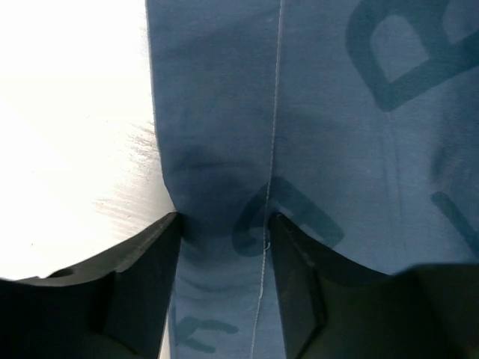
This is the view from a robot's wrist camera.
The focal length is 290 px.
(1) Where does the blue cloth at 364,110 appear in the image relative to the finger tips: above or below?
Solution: above
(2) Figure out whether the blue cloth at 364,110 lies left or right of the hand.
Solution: right
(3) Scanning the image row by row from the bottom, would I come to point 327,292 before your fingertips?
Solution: yes
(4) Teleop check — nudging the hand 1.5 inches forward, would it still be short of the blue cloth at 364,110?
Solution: no
